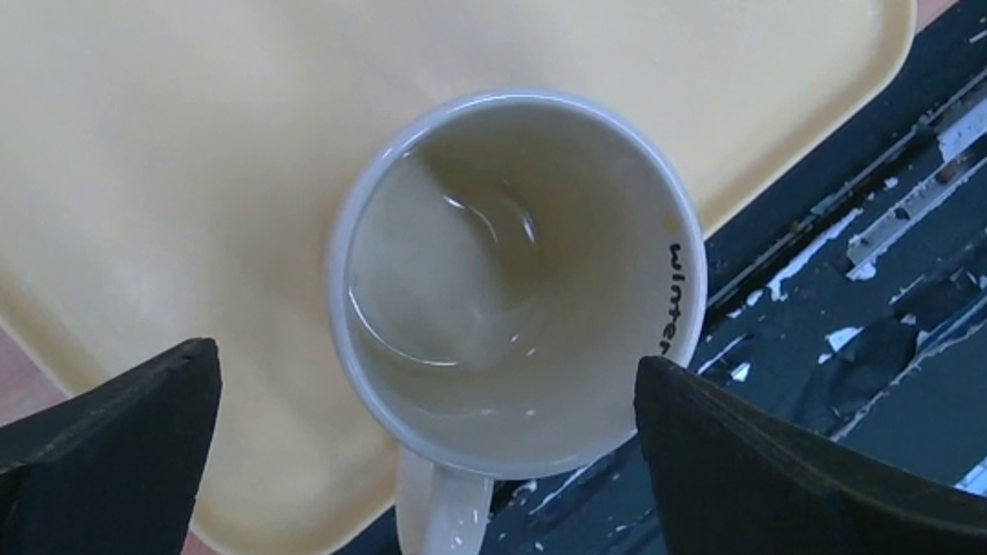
How far from the camera would you say the cream cup @ x=514, y=283 is?
0.238m.
What's the camera depth reading for the yellow tray @ x=200, y=53?
0.220m.
I'm about to grab the cream cup @ x=514, y=283. How wide is it?
0.079m.
Estimate the distance that separates the yellow tray @ x=200, y=53 and the black rail @ x=856, y=289.
0.249m.
Estimate how far from the lens the black rail @ x=856, y=289 is.
0.268m.
